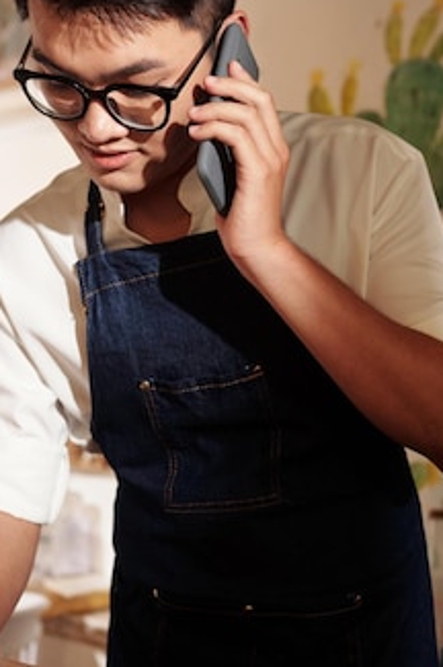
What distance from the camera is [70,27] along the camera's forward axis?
143 cm

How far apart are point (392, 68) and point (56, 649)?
2.00m

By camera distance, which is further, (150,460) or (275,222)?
(150,460)

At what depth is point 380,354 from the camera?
1.33 metres

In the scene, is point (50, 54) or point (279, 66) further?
point (279, 66)

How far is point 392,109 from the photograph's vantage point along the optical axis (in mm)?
3208

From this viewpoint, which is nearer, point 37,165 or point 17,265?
point 17,265

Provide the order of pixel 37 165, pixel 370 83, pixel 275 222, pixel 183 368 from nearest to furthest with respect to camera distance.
1. pixel 275 222
2. pixel 183 368
3. pixel 370 83
4. pixel 37 165

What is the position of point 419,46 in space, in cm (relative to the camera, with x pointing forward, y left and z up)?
(314, -49, 71)

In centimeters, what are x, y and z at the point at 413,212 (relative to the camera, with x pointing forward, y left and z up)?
(156, -24, 15)

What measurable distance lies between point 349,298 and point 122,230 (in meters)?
0.50

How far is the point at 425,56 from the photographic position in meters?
3.13

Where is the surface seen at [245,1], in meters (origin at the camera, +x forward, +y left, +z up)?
(3.62, -0.07, 0.94)

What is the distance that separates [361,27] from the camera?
3.30 metres

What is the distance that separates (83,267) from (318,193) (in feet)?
1.08

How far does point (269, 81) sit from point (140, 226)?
1.92 metres

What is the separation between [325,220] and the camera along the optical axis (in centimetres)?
165

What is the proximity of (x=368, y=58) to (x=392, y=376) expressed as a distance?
6.90 feet

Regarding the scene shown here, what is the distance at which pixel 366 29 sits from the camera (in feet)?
10.8

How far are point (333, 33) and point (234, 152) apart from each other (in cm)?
215

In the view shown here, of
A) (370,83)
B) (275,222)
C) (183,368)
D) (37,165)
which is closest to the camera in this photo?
(275,222)

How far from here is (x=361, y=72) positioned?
3.30 meters

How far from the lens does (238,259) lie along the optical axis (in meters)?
1.33
